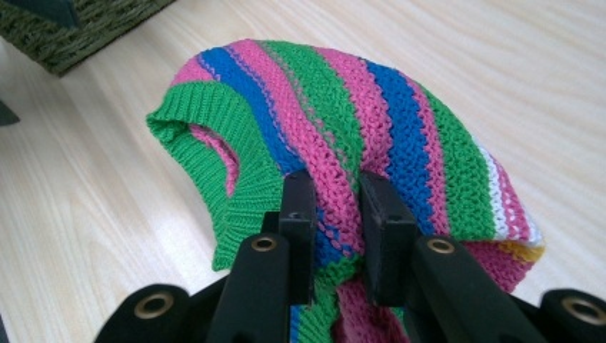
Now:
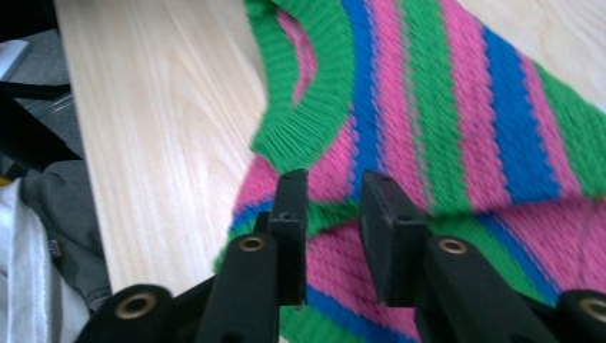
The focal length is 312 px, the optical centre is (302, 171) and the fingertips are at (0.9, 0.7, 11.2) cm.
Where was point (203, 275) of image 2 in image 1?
out of view
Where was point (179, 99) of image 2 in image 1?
[83, 238]
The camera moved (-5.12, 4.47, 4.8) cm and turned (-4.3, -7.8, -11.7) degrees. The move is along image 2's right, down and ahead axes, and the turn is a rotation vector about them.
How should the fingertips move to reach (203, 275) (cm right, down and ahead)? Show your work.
In image 1: out of view, so can't triangulate
Depth by eye ≈ 14.1 cm
Right of the camera = (x − centre x) × depth ÷ focal length = (203 − 302) × 14.1 ÷ 312 = -4.5 cm
Down from the camera = (y − centre y) × depth ÷ focal length = (275 − 171) × 14.1 ÷ 312 = 4.7 cm
Offset = (right, down, depth) − fingertips = (-4.5, 4.7, 14.1) − (0.9, 0.7, 11.2) = (-5.4, 4.0, 2.9) cm
Between the fingers? no
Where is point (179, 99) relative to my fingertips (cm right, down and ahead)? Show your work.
In image 1: (83, 238)
Lens distortion: small
Without the rotation = (83, 238) rotated by (4.3, 7.8, 11.7) degrees = (137, 172)
Parallax in y = 172 − 99 = 73 px
Pixels from centre = 172 − 171 = 1 px
Depth = (focal length × move down − pixels from centre × move ahead) ÷ parallax = (312 × 4.47 − 1 × 4.8) ÷ 73 = (1394.64 − 4.8) ÷ 73 = 1389.84 ÷ 73 = 19.0 cm
Right of the camera = (x − centre x) × depth ÷ focal length = (179 − 302) × 19.0 ÷ 312 = -7.5 cm
Down from the camera = (y − centre y) × depth ÷ focal length = (99 − 171) × 19.0 ÷ 312 = -4.4 cm
Offset = (right, down, depth) − fingertips = (-7.5, -4.4, 19.0) − (0.9, 0.7, 11.2) = (-8.4, -5.1, 7.8) cm
Between the fingers? no
